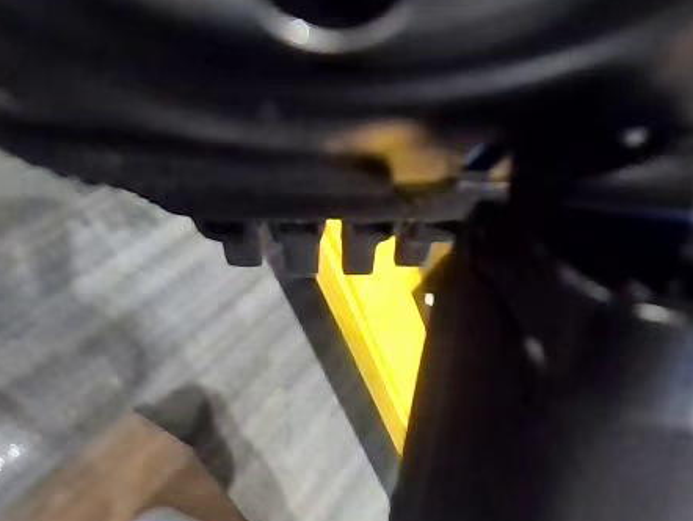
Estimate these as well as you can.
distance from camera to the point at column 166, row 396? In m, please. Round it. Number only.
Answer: 0.70
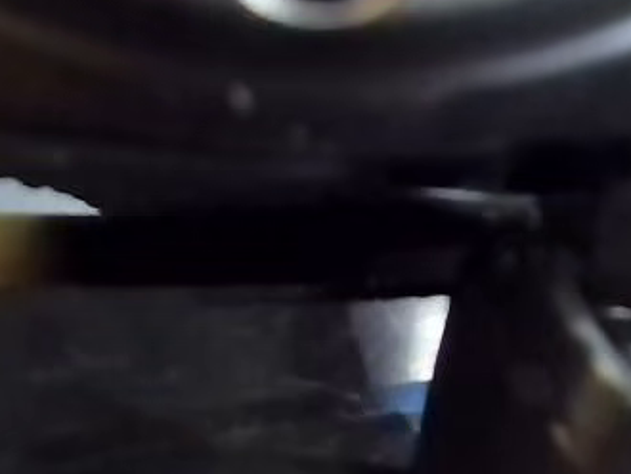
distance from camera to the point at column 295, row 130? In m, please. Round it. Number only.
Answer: 0.06
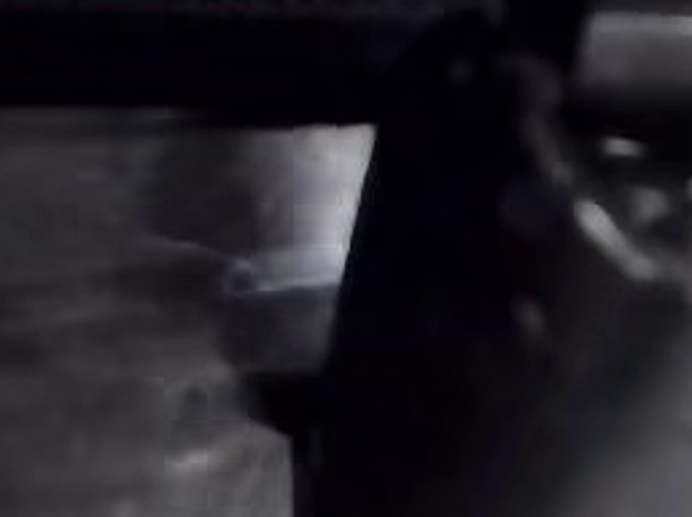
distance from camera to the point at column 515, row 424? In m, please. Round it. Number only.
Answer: 0.06
